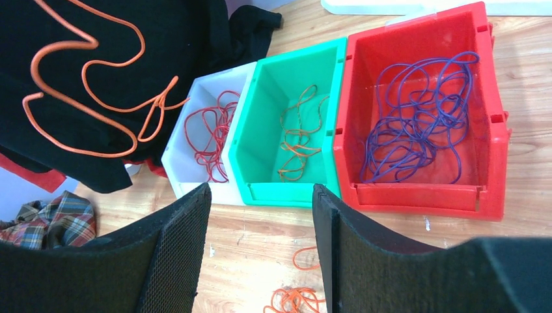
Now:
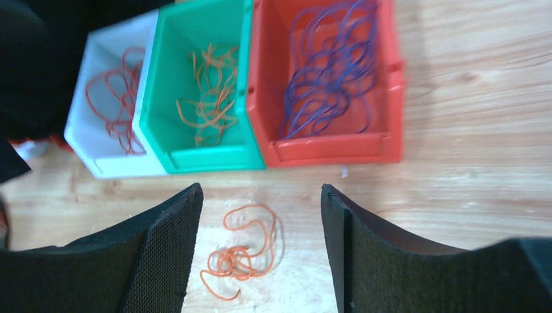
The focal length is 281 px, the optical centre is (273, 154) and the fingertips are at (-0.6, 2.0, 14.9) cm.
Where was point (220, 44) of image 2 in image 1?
[308, 91]
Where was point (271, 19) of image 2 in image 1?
[360, 71]
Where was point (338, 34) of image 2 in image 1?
[426, 88]
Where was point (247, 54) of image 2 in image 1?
[336, 99]
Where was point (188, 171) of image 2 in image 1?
[264, 204]
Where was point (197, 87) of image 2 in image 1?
[283, 127]
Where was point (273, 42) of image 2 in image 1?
[361, 90]
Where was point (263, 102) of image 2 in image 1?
[348, 145]
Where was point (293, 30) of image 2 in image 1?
[379, 83]
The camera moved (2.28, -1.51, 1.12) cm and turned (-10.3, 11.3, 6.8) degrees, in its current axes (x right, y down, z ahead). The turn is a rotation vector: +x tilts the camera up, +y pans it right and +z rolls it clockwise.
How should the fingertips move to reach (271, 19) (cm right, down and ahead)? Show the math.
Same point in image 1: (360, 71)
Lens distortion: small
With the camera's turn undone = (360, 71) rotated by (10.3, -11.3, -6.8) degrees = (293, 10)
Shift in x = 293 − 271 = 22 px
Pixels from centre = 293 − 273 = 20 px
Depth = (focal length × move right − pixels from centre × move ahead) / shift = (281 × 2.28 − 20 × 1.12) / 22 = (640.68 − 22.4) / 22 = 618.28 / 22 = 28.1 cm
Right of the camera ≈ -0.2 cm
Down from the camera ≈ -13.7 cm
Offset = (right, down, depth) − fingertips = (-0.2, -13.7, 28.1) − (-0.6, 2.0, 14.9) = (0.4, -15.7, 13.2) cm
Would closing now pinch that exact spot? no
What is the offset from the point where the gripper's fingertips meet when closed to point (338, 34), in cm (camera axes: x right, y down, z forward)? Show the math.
Same point in image 1: (426, 88)
Lens distortion: small
With the camera's turn undone = (426, 88) rotated by (10.3, -11.3, -6.8) degrees = (356, 25)
Shift in x = 356 − 338 = 18 px
Pixels from centre = 356 − 273 = 83 px
Depth = (focal length × move right − pixels from centre × move ahead) / shift = (281 × 2.28 − 83 × 1.12) / 18 = (640.68 − 92.96) / 18 = 547.72 / 18 = 30.4 cm
Right of the camera = (x − centre x) × depth / focal length = (338 − 273) × 30.4 / 281 = 7.0 cm
Down from the camera = (y − centre y) × depth / focal length = (34 − 154) × 30.4 / 281 = -13.0 cm
Offset = (right, down, depth) − fingertips = (7.0, -13.0, 30.4) − (-0.6, 2.0, 14.9) = (7.6, -15.0, 15.5) cm
Would closing now pinch that exact spot? no
